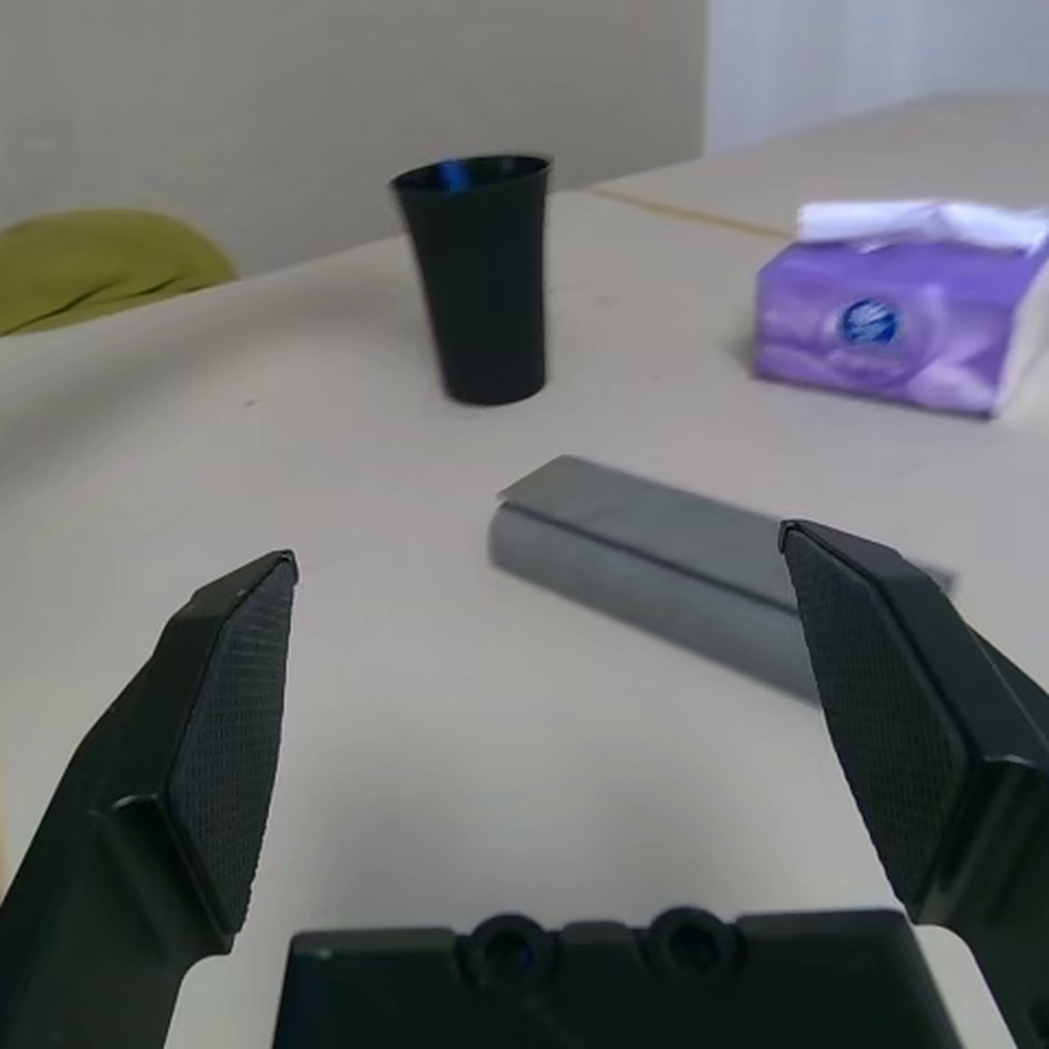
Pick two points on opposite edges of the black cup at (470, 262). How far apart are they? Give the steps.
Physical span ~ 12.7 cm
Endpoints: (470, 158), (470, 403)
Span in pixels = 403 - 158 = 245 px
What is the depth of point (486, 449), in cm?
41.4
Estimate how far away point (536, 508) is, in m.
0.32
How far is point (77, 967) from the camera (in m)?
0.07
